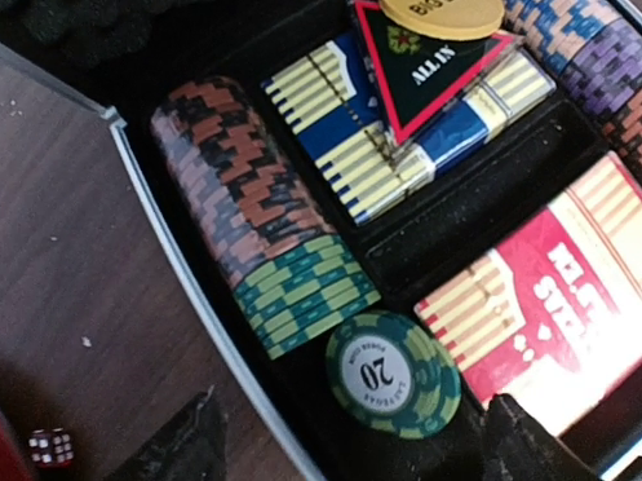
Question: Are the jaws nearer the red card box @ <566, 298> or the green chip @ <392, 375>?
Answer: the green chip

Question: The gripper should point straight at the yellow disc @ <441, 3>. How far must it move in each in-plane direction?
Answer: right by 3.1 centimeters, up by 9.0 centimeters

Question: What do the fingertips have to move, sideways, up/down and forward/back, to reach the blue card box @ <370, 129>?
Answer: right by 0.6 centimeters, up by 4.6 centimeters, forward by 8.0 centimeters

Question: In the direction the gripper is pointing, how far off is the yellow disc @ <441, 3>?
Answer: approx. 9.7 centimeters

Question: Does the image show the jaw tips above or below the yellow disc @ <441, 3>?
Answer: below

